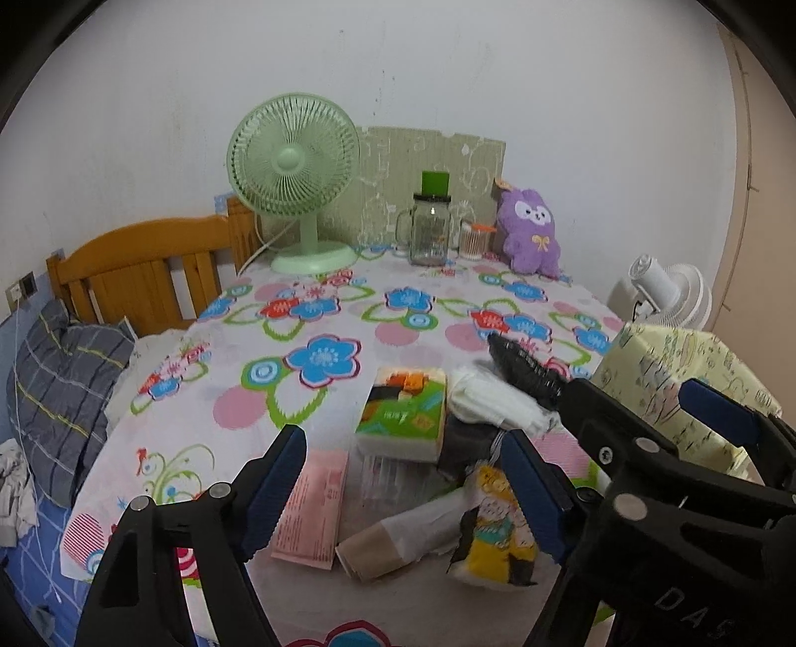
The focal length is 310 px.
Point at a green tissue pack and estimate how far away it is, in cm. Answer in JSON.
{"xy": [403, 413], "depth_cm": 19.6}
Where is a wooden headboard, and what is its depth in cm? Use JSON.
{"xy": [145, 269], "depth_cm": 60.2}
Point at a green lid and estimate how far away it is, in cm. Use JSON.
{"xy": [435, 183], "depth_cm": 50.3}
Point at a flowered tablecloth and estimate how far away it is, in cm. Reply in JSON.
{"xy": [324, 359], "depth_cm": 32.2}
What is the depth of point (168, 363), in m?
0.29
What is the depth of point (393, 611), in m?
0.13
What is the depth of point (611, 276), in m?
0.76
